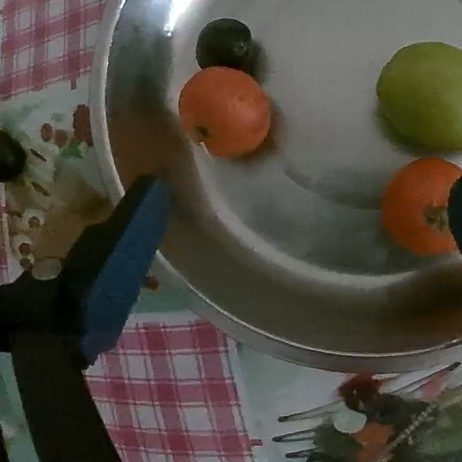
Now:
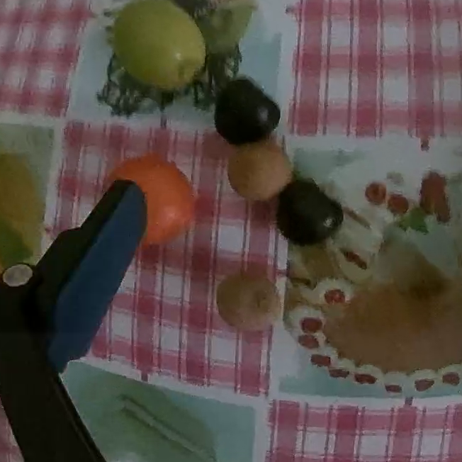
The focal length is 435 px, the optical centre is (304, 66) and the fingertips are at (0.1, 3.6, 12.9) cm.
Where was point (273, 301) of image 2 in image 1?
[2, 234]
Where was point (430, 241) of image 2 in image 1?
[85, 164]
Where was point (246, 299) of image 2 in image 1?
out of view
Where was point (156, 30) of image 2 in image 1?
out of view
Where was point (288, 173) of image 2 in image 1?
out of view
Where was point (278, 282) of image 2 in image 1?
[3, 218]
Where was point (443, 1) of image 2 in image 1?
out of view
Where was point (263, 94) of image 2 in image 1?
out of view
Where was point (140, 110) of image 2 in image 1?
out of view
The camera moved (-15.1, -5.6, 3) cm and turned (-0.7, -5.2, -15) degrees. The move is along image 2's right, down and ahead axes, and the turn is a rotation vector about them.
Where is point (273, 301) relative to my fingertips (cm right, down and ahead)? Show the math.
In image 1: (2, 234)
Lens distortion: too large to triangulate
Depth ≈ 15.1 cm
Right of the camera ≈ -1.2 cm
Down from the camera ≈ 9.1 cm
From the fingertips = (right, down, depth) - fingertips = (-1.2, 9.1, 15.1) - (0.1, 3.6, 12.9) = (-1.3, 5.5, 2.2) cm
Between the fingers? no
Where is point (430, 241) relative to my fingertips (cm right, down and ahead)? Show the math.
In image 1: (85, 164)
Lens distortion: too large to triangulate
Depth ≈ 16.8 cm
Right of the camera ≈ 5.3 cm
Down from the camera ≈ 7.4 cm
From the fingertips = (right, down, depth) - fingertips = (5.3, 7.4, 16.8) - (0.1, 3.6, 12.9) = (5.2, 3.8, 3.9) cm
Between the fingers? no
